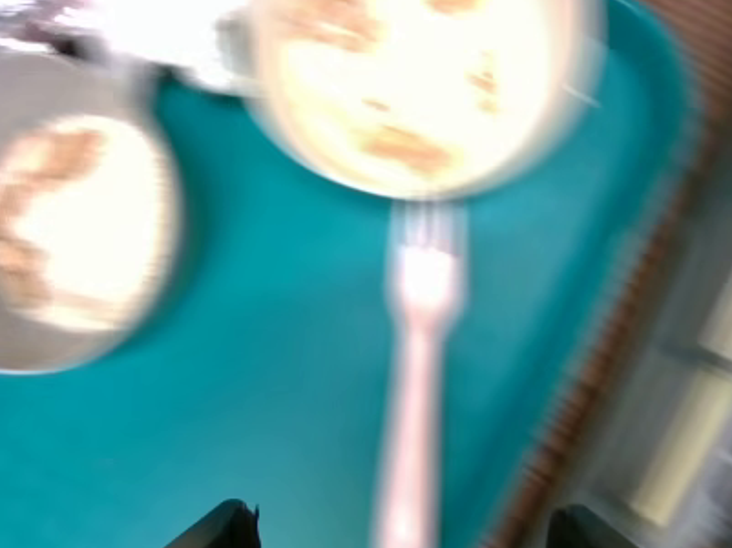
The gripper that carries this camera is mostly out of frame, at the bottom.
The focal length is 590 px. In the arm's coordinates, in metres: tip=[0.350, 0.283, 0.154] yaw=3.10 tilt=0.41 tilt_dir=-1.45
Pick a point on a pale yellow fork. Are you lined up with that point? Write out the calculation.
Pale yellow fork: pixel (415, 430)
Spot straight below the gripper: (426, 393)
Error right in the picture ≈ -0.004 m
Error up in the picture ≈ -0.015 m
Picture right, in the arm's axes = (cos(yaw), sin(yaw)) = (cos(3.10), sin(3.10)) = (-0.999, 0.042)
Picture up, in the arm's axes = (-sin(yaw), cos(yaw)) = (-0.042, -0.999)
Move = error right × picture right + error up × picture up = -0.004 × (-0.999, 0.042) + (-0.015) × (-0.042, -0.999) = (0.005, 0.015) m
New position = tip + move = (0.350, 0.283) + (0.005, 0.015) = (0.355, 0.298) m
Distance to move = √(0.005² + 0.015²) = 0.016 m
Lined up (within 0.02 m)? 0.016 < 0.02, so yes
